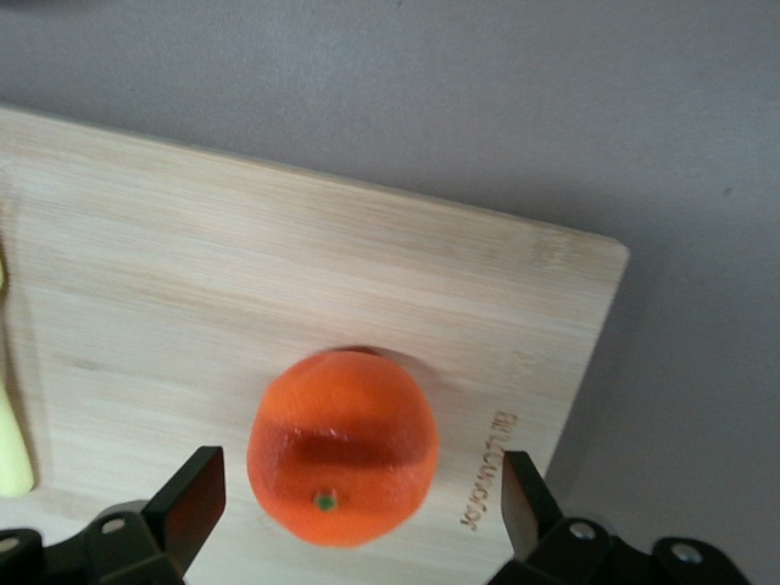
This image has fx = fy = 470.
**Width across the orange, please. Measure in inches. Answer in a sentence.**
The estimated width of the orange is 2.8 in.

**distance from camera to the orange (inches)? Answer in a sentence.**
Seen from the camera, the orange lies at a depth of 6.4 in.

